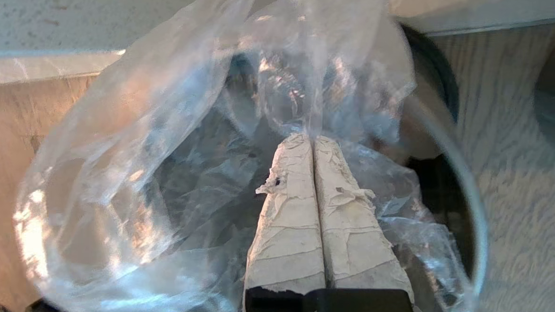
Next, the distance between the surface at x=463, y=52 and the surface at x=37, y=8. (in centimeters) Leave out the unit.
44.3
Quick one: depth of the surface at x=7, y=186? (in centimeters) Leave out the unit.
91.5
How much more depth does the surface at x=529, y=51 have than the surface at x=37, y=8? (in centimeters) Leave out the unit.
8.7
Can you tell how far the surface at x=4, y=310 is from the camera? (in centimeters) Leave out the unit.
130.1
